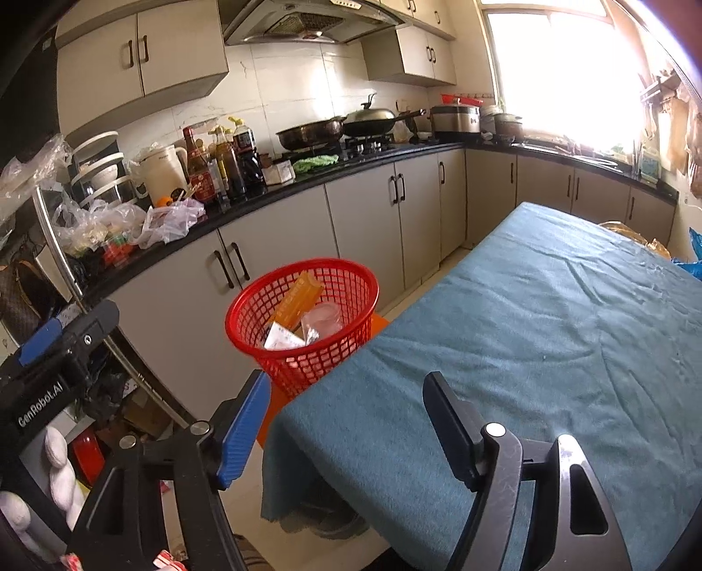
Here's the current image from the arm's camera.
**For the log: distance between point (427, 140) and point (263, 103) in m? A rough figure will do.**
1.0 meters.

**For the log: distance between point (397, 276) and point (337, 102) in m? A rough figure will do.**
1.1 meters.

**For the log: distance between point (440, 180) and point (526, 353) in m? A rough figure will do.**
1.3 meters.

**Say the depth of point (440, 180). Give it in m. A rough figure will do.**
1.3 meters.

